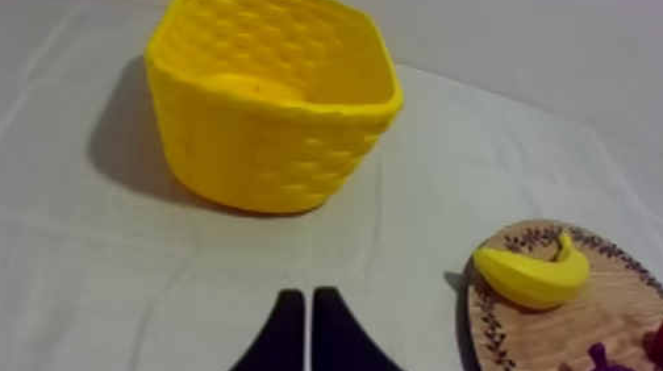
The point at <429, 94> sits deeper in the scene than the point at <132, 212>, by 0.333 m.
From the viewpoint of this photo, the point at <58, 148> is 0.403 m away.
A string stretched from the point at <51, 275> to the point at <303, 133> would measure 0.200 m.
The distance from the camera to the point at <659, 240> is 0.598 m.
